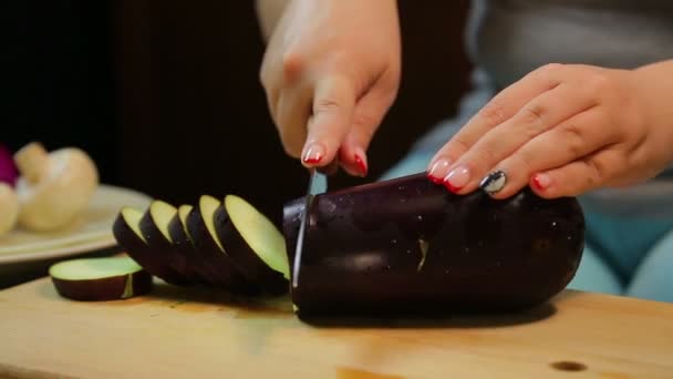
- What is the depth value of the mushroom @ column 53, row 185?
- approx. 863 millimetres
- What's the camera's distance to the knife?
- approx. 644 millimetres
- What distance separates the eggplant @ column 432, row 251 from the camera?
- approx. 621 millimetres
- Distance of the point at column 527, row 22 from the lens?
- approx. 864 millimetres
- Guess how far the point at column 665, row 224 is from the lens.
- approx. 811 millimetres
- what depth is the point at column 668, row 310 at
- approx. 655 millimetres
